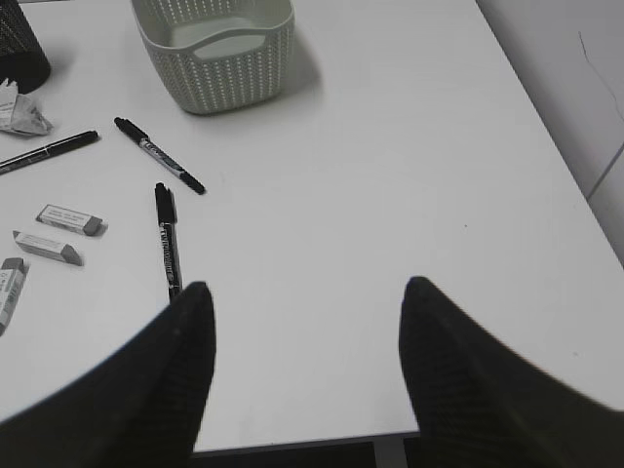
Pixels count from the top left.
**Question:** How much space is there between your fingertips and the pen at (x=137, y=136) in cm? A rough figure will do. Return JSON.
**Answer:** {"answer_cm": 42}

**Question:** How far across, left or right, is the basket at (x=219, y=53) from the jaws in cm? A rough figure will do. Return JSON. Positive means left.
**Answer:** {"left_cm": 8}

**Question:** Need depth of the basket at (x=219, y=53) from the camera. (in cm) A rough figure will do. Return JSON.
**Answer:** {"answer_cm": 50}

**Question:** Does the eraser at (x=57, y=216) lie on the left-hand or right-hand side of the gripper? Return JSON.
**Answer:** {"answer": "left"}

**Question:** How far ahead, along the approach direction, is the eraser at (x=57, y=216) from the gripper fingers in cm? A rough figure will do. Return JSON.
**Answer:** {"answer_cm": 29}

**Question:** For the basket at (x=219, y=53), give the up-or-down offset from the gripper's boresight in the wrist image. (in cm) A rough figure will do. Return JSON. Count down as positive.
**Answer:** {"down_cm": -2}

